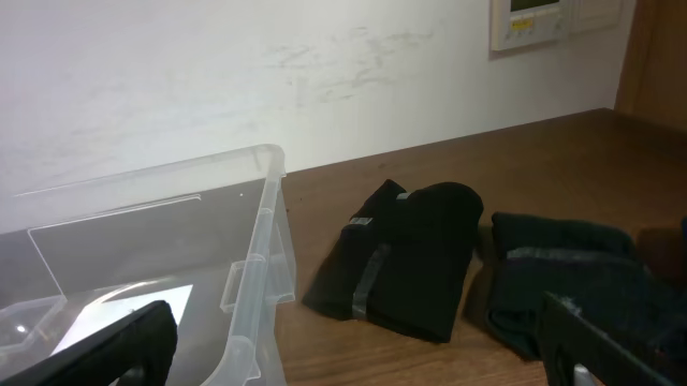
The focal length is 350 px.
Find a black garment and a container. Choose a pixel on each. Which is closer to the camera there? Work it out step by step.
Black garment: pixel (421, 232), depth ≈ 33.5 cm
Container: pixel (167, 232), depth ≈ 38.5 cm
Compare the depths: 33.5 < 38.5
Answer: black garment
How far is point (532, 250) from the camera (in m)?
0.305
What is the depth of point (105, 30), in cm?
50.1
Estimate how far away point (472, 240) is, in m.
0.358
